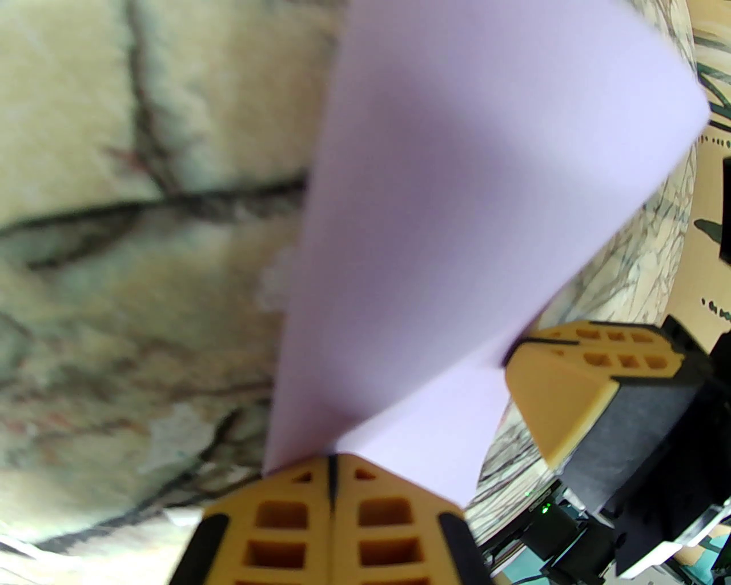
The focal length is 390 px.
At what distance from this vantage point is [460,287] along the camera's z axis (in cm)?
8.9

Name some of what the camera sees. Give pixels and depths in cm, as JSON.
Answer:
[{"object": "sheet", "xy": [457, 201], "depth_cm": 7.7}]

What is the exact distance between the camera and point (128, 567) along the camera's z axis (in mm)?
77

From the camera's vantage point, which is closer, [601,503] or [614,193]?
[601,503]

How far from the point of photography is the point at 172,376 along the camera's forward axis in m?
0.062

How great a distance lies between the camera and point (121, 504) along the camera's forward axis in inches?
2.64

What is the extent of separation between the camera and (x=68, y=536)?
0.062 metres

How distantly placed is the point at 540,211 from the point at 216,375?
0.093 metres

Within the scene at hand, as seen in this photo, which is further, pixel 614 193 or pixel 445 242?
pixel 614 193

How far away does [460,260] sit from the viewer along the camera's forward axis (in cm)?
8.5

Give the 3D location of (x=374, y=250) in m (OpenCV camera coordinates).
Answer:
(0.008, -0.006, 0.072)

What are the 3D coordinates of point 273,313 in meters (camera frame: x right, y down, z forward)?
(-0.010, 0.006, 0.067)

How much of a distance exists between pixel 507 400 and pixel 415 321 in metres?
0.082

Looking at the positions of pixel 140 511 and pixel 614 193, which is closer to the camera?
pixel 140 511

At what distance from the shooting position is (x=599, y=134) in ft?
0.327

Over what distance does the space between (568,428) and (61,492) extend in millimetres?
134

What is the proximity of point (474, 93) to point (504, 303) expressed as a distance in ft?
0.199

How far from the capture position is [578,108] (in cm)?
8.8
